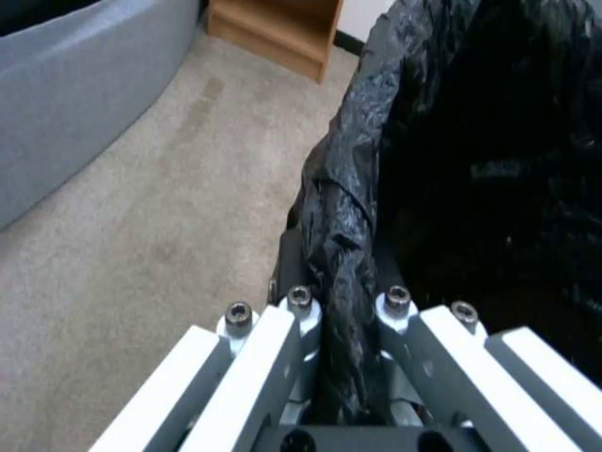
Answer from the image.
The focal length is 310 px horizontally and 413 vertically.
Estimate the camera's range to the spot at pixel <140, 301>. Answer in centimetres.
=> ~46.3 cm
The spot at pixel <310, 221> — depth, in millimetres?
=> ~114 mm
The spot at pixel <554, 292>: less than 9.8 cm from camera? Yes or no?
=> no
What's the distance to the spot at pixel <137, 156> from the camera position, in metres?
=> ~0.618 m
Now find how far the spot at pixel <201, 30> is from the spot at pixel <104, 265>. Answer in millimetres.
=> ~733 mm
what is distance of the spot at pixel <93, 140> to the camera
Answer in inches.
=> ~21.9 in
